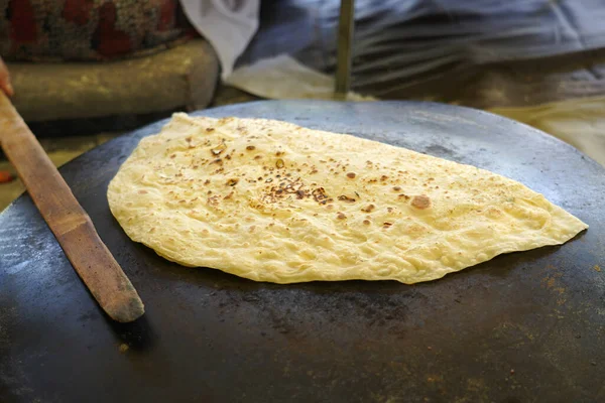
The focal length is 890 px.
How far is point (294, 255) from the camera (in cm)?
80.2
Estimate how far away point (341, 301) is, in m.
0.769
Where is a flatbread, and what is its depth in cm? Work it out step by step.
Position in the image: (318, 207)
Edges: (112, 186), (584, 227)
Size in the image = √((584 − 112)² + (227 − 186)²) = 474 px
Actual size ≈ 45.0 cm
Depth = focal length × actual size / size in the image = 890 × 45.0 / 474 = 84.5 cm
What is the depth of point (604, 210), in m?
0.845
